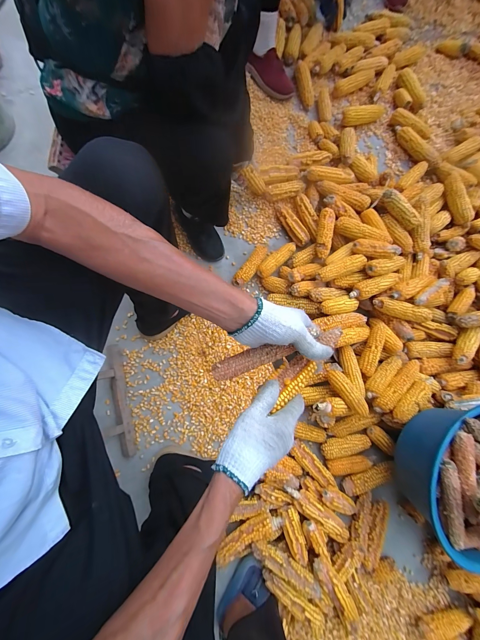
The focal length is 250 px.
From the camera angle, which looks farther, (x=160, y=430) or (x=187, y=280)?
(x=160, y=430)

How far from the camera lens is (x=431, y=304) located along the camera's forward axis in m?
0.74

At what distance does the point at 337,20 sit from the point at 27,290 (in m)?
1.48

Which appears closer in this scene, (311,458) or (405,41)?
(311,458)

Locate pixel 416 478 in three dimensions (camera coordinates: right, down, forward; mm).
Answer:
(396, 356, 568)

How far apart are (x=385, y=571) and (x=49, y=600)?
29.92 inches

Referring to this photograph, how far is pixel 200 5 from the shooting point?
1.128 feet

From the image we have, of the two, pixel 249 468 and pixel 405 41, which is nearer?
pixel 249 468

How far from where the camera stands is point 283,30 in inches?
38.22

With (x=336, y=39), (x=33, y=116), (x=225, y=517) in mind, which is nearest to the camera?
(x=225, y=517)

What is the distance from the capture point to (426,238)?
2.524ft

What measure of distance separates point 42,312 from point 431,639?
108.1cm

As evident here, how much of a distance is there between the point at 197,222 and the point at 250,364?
56.0 cm

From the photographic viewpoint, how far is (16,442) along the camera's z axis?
10.74 inches

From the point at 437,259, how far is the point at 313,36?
3.284 feet

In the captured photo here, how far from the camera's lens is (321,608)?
1.906 feet

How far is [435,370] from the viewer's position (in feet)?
2.46

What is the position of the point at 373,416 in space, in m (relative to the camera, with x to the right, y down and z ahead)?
(0.373, 0.271, 0.707)

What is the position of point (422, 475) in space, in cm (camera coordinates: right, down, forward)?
(39.6, 33.8, 55.0)

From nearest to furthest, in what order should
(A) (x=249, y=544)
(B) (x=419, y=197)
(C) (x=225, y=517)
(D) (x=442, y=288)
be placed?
(C) (x=225, y=517) < (A) (x=249, y=544) < (D) (x=442, y=288) < (B) (x=419, y=197)

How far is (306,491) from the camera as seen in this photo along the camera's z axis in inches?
26.04

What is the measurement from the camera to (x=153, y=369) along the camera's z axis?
74.6cm

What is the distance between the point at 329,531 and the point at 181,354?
0.59m
